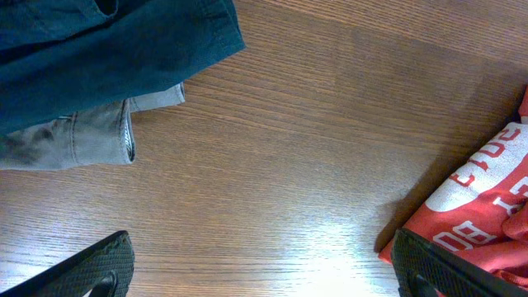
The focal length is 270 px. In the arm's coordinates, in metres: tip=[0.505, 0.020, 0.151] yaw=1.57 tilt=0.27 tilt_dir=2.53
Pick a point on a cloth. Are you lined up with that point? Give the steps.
Cloth: pixel (163, 38)
Where the gripper would land: (236, 145)
Error right in the image ~ -0.045 m
Error up in the image ~ 0.081 m
Image right, in the arm's axes = (cos(yaw), sin(yaw)) = (cos(1.57), sin(1.57)) = (0.001, 1.000)
Image up, in the arm's axes = (-sin(yaw), cos(yaw)) = (-1.000, 0.001)
Move = error right * image right + error up * image up = -0.045 * (0.001, 1.000) + 0.081 * (-1.000, 0.001) = (-0.081, -0.045) m
New position = tip + move = (0.505, 0.020) + (-0.081, -0.045) = (0.424, -0.025) m
Length of the move = sqrt((-0.081)**2 + (-0.045)**2) = 0.093 m
Lined up (within 0.02 m)? 0.093 >= 0.02, so no
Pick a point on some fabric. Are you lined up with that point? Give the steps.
Fabric: pixel (87, 139)
Where the gripper would land: (236, 145)
Error right in the image ~ -0.105 m
Error up in the image ~ 0.018 m
Image right, in the arm's axes = (cos(yaw), sin(yaw)) = (cos(1.57), sin(1.57)) = (0.001, 1.000)
Image up, in the arm's axes = (-sin(yaw), cos(yaw)) = (-1.000, 0.001)
Move = error right * image right + error up * image up = -0.105 * (0.001, 1.000) + 0.018 * (-1.000, 0.001) = (-0.018, -0.105) m
New position = tip + move = (0.505, 0.020) + (-0.018, -0.105) = (0.487, -0.085) m
Length of the move = sqrt((-0.018)**2 + (-0.105)**2) = 0.107 m
Lined up (within 0.02 m)? 0.107 >= 0.02, so no
